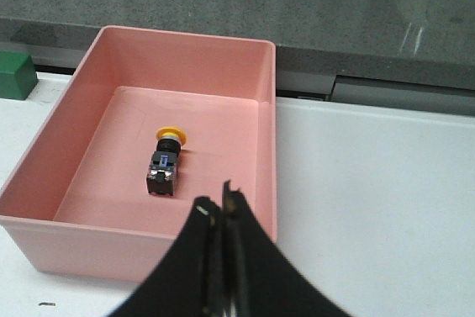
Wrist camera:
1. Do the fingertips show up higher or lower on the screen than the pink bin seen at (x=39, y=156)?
Lower.
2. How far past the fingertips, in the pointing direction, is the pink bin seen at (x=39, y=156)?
27 cm.
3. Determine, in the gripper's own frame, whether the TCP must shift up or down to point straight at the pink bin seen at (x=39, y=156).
Down.
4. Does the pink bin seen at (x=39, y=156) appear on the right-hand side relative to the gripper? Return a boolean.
False
